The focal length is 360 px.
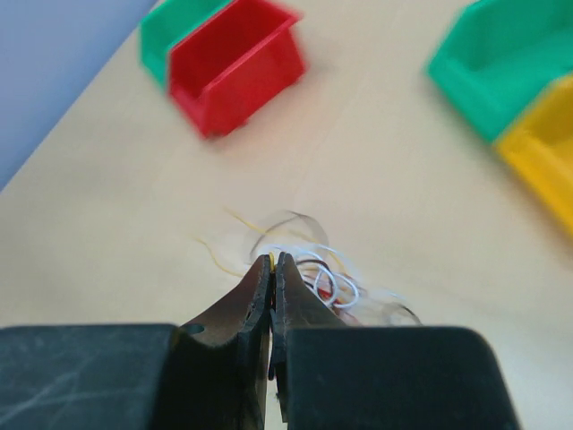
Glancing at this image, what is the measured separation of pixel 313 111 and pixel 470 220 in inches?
8.89

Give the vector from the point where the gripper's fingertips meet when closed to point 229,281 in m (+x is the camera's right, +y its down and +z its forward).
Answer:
(-0.055, 0.047, 0.217)

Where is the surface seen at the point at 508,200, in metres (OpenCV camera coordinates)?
(0.196, -0.016, 0.313)

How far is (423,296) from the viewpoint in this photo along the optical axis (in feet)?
0.981

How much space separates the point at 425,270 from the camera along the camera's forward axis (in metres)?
0.308

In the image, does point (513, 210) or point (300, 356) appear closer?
point (300, 356)

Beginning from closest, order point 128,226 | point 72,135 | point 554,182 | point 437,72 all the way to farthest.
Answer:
1. point 554,182
2. point 437,72
3. point 128,226
4. point 72,135

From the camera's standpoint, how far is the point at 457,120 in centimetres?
36.7

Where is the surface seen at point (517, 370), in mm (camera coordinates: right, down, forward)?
(167, 111, 255)

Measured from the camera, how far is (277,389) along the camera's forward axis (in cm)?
5.5

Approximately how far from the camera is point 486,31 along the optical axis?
13.76 inches

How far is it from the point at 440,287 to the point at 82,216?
18.16 inches

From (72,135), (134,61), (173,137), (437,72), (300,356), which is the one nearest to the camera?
(300,356)

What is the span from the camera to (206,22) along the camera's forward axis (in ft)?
1.516

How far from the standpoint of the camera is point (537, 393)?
0.245 m

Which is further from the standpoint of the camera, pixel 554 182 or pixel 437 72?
pixel 437 72

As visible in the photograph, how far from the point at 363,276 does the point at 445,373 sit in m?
0.301

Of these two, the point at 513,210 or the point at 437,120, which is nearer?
the point at 513,210

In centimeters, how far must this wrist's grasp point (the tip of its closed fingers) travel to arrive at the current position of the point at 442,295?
20.3

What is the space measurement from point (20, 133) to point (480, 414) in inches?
31.34

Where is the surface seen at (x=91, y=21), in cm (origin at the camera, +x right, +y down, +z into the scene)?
(-37.8, -37.6, 67.2)

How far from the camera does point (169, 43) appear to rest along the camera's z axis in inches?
22.22

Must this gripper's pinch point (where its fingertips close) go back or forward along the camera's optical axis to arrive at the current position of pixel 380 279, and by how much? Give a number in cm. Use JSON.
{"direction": "forward", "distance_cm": 16.8}

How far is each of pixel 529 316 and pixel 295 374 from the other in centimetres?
30.6

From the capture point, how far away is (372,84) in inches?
16.89

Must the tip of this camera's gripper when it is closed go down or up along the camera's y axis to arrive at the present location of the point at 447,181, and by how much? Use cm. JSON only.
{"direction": "up", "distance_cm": 5.4}

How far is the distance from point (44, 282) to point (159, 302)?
19.0cm
